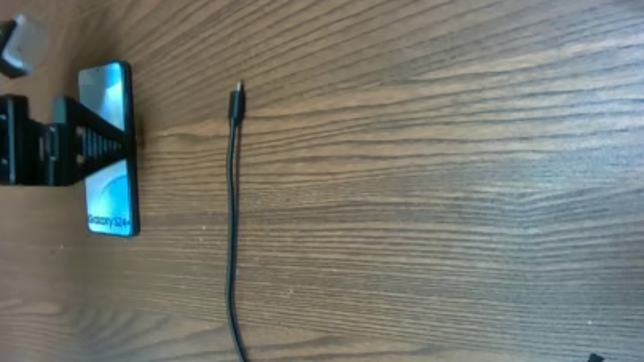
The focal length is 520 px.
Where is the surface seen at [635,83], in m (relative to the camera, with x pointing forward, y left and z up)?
(0.249, -0.150, 0.046)

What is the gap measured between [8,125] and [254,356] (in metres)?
0.248

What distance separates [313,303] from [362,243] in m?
0.062

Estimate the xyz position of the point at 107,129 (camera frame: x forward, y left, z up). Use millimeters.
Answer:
(419, 172, 41)

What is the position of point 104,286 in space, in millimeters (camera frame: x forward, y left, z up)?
(513, 219, -106)

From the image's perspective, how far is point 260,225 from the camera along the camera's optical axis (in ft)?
1.275

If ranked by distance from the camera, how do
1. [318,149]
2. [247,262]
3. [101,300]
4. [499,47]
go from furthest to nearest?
[101,300] > [247,262] > [318,149] > [499,47]

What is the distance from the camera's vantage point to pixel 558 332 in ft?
0.891

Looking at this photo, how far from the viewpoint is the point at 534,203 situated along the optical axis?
10.89 inches

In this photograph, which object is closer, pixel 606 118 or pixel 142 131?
pixel 606 118

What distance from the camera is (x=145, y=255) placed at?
1.549 ft

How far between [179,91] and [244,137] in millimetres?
83

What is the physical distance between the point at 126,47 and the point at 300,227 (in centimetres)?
24.3

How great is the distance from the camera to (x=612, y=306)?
256 millimetres

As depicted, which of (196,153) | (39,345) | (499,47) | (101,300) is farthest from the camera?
(39,345)

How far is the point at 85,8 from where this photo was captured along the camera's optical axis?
0.504 meters

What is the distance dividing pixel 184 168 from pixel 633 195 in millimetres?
325

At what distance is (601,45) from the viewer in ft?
0.841

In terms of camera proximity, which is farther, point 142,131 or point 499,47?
point 142,131

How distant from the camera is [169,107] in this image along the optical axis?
0.441 meters

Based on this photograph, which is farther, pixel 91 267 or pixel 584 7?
pixel 91 267

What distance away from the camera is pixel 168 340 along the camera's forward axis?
1.512 ft

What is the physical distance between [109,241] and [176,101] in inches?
6.61
